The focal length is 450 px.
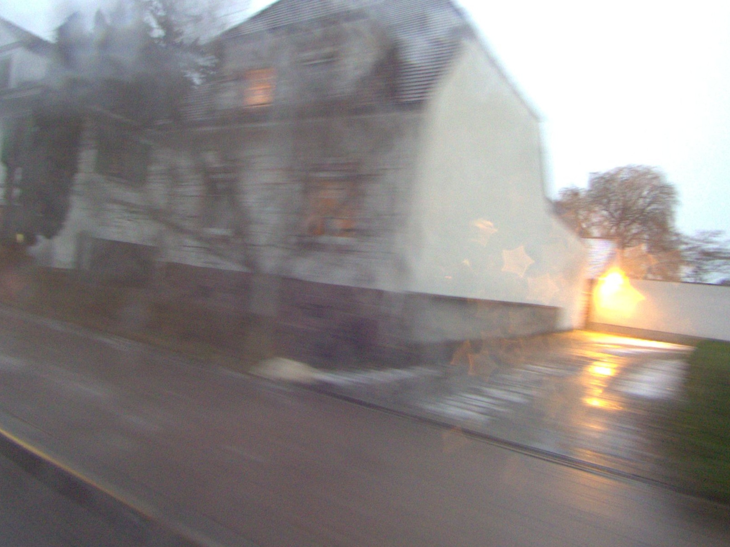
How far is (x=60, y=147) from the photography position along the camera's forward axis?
13.1 m

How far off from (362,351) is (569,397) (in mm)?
3159

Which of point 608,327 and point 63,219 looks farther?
point 608,327

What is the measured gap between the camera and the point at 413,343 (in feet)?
29.4

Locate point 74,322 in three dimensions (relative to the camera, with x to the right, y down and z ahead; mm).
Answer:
(-4976, 805, 7441)

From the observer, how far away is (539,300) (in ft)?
54.3

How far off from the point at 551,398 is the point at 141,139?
22.7 feet

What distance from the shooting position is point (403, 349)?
8.64 meters

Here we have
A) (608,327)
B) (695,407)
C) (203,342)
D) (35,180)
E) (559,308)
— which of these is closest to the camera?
(695,407)

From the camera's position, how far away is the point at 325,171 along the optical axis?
604cm

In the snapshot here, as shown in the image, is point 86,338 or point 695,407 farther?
point 86,338

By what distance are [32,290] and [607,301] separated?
88.0ft

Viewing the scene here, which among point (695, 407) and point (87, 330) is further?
point (87, 330)

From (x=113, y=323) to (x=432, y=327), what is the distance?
609 centimetres

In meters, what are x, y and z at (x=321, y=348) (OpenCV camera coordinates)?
(-0.67, 1.11, 6.89)

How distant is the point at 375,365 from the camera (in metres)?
7.43

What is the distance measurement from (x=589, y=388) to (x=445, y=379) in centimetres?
262

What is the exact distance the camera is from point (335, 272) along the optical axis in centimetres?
969

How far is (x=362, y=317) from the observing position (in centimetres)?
931

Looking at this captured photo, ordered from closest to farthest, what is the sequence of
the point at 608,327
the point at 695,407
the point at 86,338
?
the point at 695,407
the point at 86,338
the point at 608,327

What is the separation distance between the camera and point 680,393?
4.97 m

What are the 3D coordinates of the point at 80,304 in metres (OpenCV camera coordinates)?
(-5.05, 0.53, 7.71)

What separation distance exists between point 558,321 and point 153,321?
16533 millimetres
